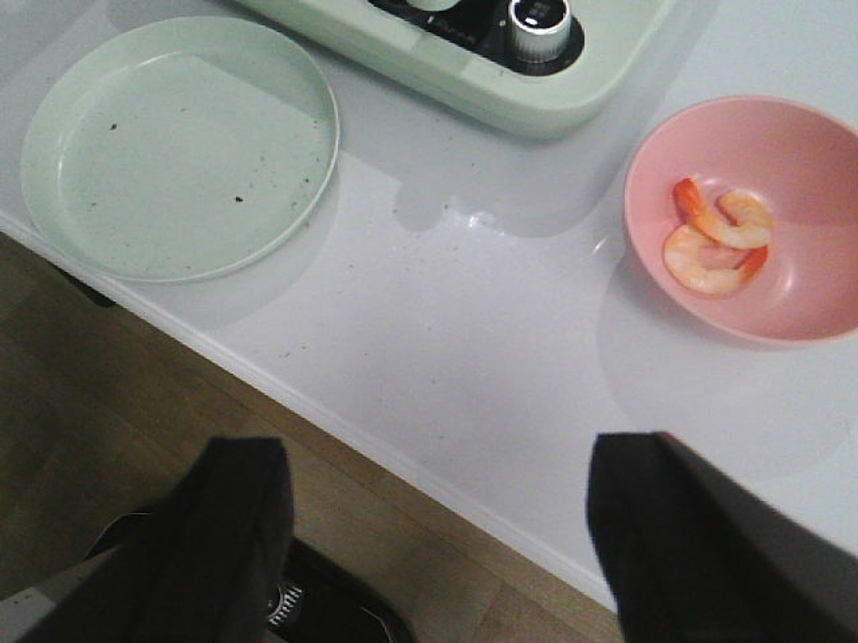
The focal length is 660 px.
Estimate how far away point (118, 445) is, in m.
1.16
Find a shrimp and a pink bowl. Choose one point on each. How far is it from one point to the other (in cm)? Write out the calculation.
Shrimp: at (752, 228), depth ≈ 35.3 cm
Pink bowl: at (775, 148), depth ≈ 35.0 cm
Gap in the image plane ≈ 4.3 cm
Depth gap = 35.3 - 35.0 = 0.3 cm
Distance = √(gap in the image plane² + depth gap²) = √(4.3² + 0.3²) = 4.3 cm
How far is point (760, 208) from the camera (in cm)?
36.0
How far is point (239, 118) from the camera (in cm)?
41.0
